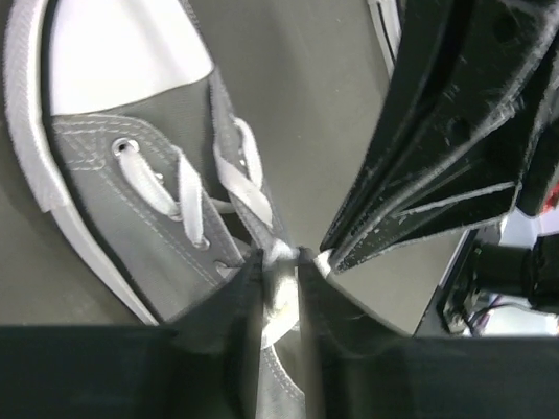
camera depth of the point at <239, 131>: 0.18 metres
Euclidean distance the point at <145, 183> to the point at <474, 283>: 0.46 metres
closer to camera (the point at <57, 57> vs the point at <294, 106>): The point at <57, 57>
deeper object, the point at <264, 50> vs the point at <121, 302>: The point at <264, 50>
camera depth of the point at <145, 183>: 0.15 metres
the point at <474, 283> depth value: 0.50 metres
range the point at <121, 302> to the point at <239, 131>: 0.10 metres
